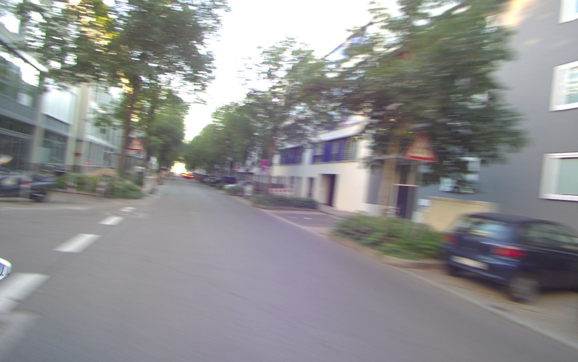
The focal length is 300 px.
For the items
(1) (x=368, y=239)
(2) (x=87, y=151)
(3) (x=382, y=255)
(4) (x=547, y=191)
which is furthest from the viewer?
(2) (x=87, y=151)

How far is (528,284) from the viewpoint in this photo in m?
5.46

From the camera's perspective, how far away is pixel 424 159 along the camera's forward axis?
25.4 feet

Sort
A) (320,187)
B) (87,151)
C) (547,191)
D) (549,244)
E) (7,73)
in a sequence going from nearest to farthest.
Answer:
(549,244), (547,191), (7,73), (320,187), (87,151)

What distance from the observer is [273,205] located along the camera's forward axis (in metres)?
19.7

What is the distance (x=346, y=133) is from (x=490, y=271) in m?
17.8

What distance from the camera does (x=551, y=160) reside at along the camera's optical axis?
32.9ft

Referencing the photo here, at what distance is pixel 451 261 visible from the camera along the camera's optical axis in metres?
6.29

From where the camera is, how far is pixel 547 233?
5.79 m

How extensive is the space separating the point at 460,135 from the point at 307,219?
8111 mm

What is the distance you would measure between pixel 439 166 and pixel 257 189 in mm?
18209

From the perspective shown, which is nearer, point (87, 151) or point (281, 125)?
point (281, 125)

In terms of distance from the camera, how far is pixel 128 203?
13.5 m

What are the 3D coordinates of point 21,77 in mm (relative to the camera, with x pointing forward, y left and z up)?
(16882, 15294, 6102)

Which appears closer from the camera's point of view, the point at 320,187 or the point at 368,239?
the point at 368,239

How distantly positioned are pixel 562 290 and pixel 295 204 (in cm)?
1501

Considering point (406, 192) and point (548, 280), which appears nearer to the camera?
point (548, 280)

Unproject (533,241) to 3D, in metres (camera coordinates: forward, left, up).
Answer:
(5.97, -4.90, -1.01)

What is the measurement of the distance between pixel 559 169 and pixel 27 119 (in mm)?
26482

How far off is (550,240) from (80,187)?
17.0 m

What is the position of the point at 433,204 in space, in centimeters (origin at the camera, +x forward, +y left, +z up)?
(1038, -500, -53)

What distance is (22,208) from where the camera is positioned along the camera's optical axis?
8914 mm

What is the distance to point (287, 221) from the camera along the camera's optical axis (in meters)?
14.6
